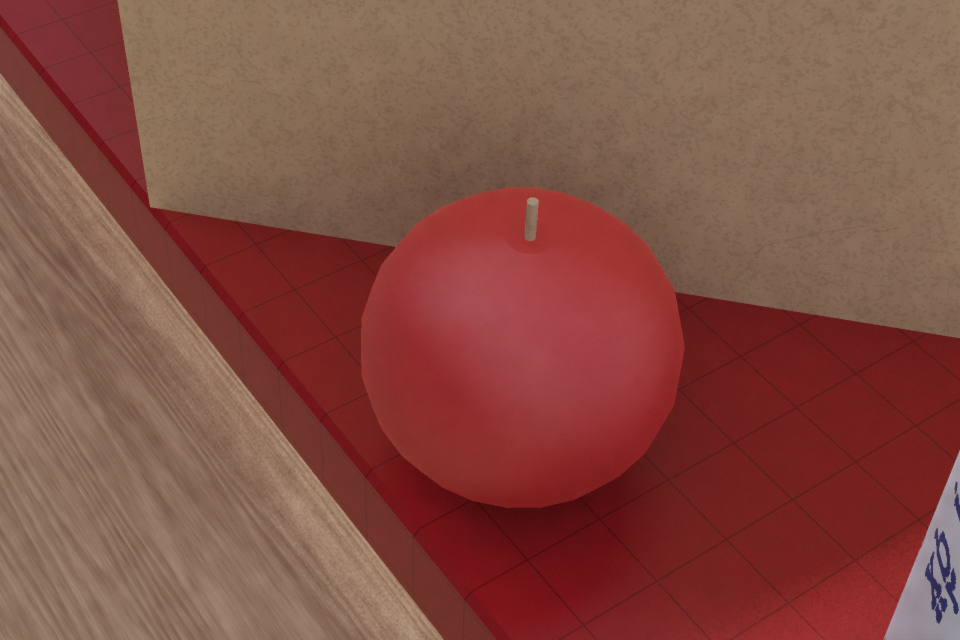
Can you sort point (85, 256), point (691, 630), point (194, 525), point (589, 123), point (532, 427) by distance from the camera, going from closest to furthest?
point (532, 427) < point (691, 630) < point (589, 123) < point (194, 525) < point (85, 256)

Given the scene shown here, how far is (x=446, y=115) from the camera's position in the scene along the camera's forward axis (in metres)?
0.391

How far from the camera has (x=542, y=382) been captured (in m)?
0.319

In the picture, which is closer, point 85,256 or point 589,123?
point 589,123

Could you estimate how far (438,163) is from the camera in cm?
40.3

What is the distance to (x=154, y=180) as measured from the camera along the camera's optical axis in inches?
16.83

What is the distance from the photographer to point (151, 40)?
39.3 cm

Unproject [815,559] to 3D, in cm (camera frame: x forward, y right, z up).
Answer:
(35.8, 7.8, -5.6)

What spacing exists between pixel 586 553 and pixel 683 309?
0.086 m

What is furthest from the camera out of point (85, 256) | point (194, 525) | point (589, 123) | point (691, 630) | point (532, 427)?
point (85, 256)

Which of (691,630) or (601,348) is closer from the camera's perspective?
(601,348)

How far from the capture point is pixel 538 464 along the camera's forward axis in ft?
1.075

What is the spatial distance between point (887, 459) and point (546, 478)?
0.325 ft

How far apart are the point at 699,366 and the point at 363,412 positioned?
8.8 cm

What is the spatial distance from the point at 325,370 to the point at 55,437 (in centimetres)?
98.0

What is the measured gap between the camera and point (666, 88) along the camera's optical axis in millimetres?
372

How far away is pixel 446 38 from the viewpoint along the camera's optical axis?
374 mm

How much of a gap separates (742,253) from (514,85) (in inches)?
3.02

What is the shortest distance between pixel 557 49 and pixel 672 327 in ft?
0.254

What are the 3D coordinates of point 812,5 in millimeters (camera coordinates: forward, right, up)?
(348, 75, 71)

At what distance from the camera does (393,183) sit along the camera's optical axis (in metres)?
0.411

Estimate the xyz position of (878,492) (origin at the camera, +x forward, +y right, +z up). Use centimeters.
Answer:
(37.2, 9.7, -4.2)

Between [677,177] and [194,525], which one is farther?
[194,525]
